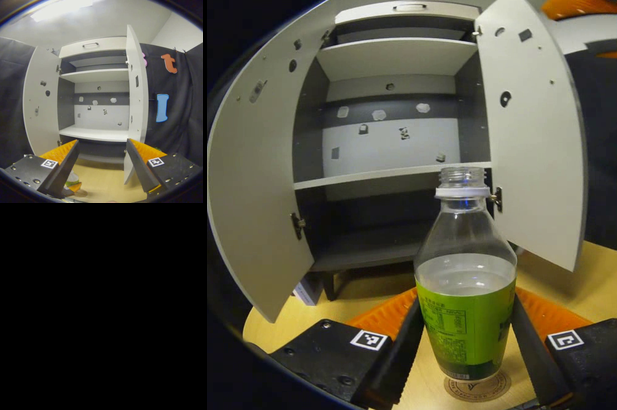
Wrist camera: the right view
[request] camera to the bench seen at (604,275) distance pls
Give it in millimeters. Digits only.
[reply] 264
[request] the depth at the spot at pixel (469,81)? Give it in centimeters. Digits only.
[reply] 48.1
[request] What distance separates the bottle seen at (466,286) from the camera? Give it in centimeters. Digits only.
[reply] 8.8
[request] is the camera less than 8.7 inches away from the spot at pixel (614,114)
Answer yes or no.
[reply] no
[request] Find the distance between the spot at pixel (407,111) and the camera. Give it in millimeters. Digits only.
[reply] 617
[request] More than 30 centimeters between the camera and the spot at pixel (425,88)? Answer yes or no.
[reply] yes
